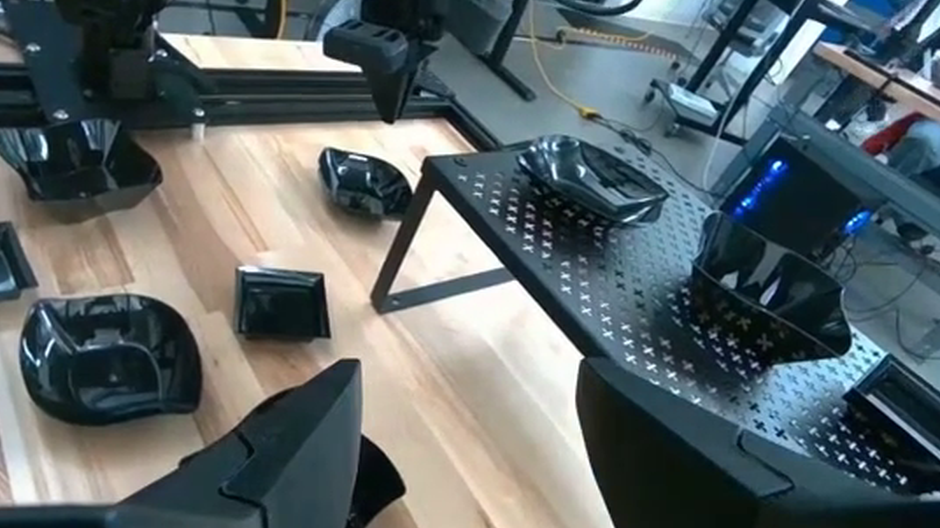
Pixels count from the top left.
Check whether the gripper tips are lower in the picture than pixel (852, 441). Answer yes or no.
no
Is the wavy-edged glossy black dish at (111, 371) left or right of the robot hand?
left
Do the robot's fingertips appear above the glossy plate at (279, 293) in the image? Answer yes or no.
no
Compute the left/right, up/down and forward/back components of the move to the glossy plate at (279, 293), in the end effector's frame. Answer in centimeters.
left by 11.3 cm / down by 9.2 cm / forward by 27.5 cm
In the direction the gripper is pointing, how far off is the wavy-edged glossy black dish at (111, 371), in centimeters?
18.8 cm
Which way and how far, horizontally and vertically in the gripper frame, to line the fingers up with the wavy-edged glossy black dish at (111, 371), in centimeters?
left by 19.0 cm / down by 10.5 cm
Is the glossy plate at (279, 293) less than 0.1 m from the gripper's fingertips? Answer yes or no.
no
